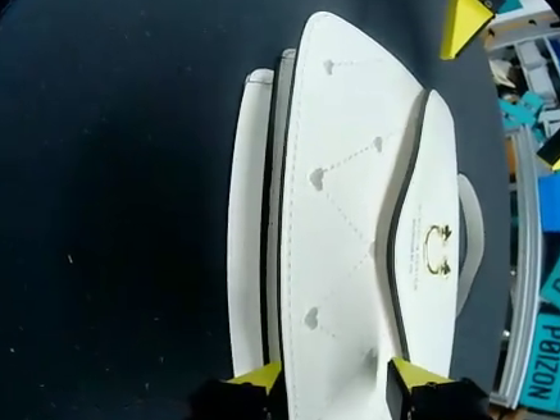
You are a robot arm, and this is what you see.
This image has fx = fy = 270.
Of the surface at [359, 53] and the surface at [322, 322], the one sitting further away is the surface at [359, 53].
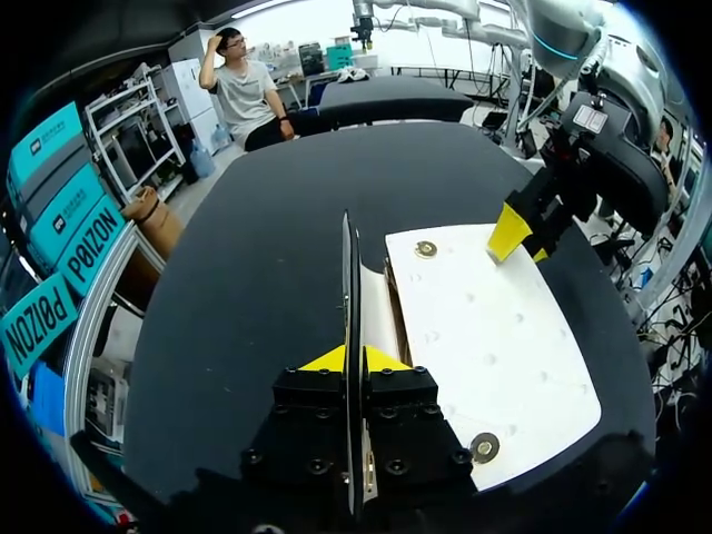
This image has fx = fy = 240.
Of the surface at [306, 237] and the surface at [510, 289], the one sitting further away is the surface at [306, 237].
